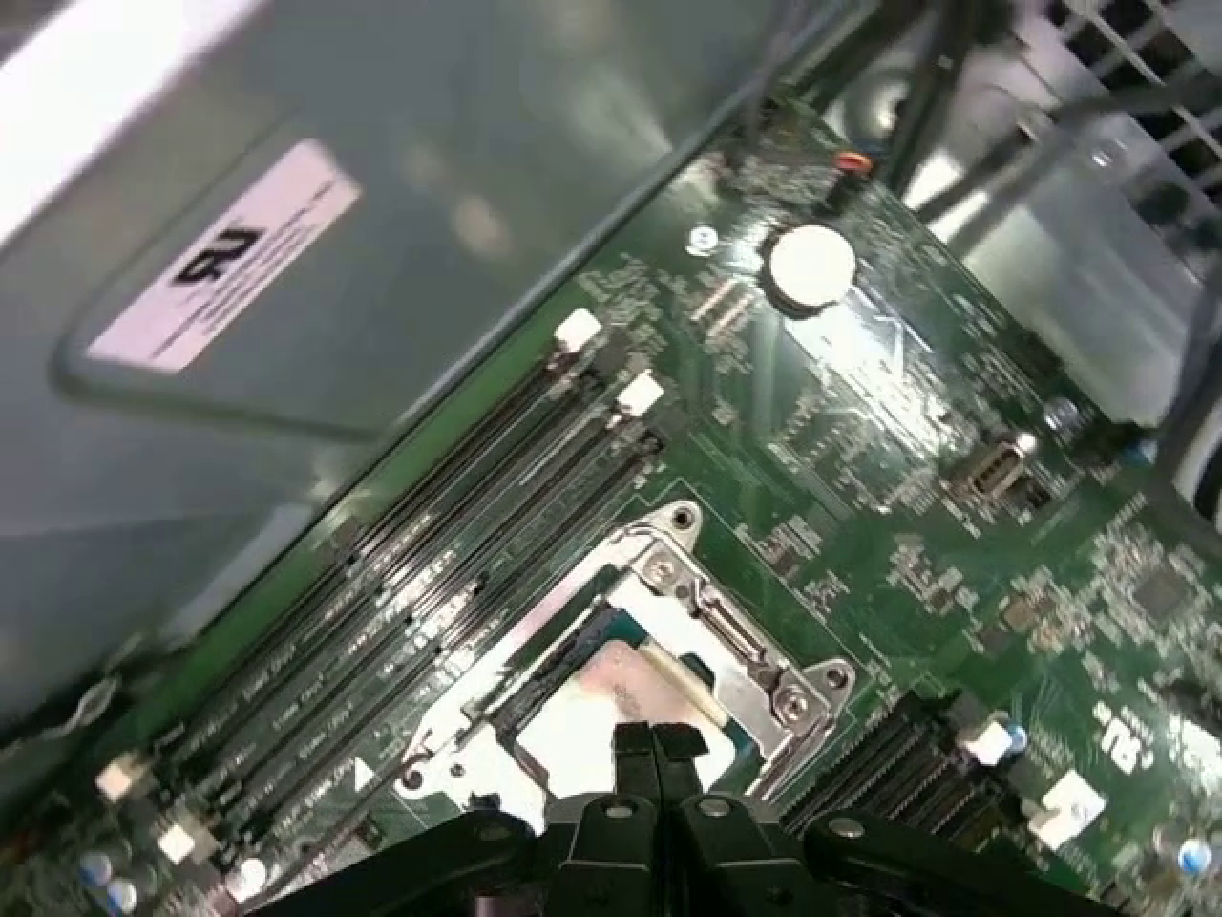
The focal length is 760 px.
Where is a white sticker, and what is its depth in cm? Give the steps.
Position in the image: (302, 191)
Endpoints: (129, 364), (334, 162)
Span in the image = √((334 - 129)² + (364 - 162)²) = 288 px
Real span ≈ 3.1 cm
Depth = focal length × real span / span in the image = 760 × 3.1 / 288 = 8.2 cm
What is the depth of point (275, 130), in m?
0.068
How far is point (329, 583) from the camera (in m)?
0.188
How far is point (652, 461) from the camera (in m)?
0.189
